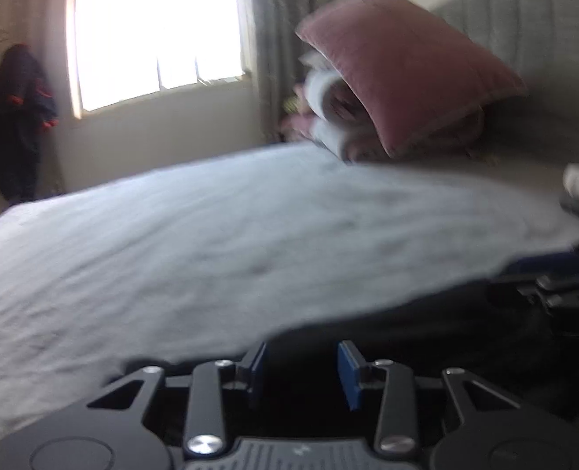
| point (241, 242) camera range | 41.4 centimeters |
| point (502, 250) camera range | 30.9 centimeters |
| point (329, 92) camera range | 87.3 centimeters |
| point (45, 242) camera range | 58.1 centimeters |
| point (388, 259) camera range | 32.6 centimeters |
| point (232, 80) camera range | 224.5 centimeters |
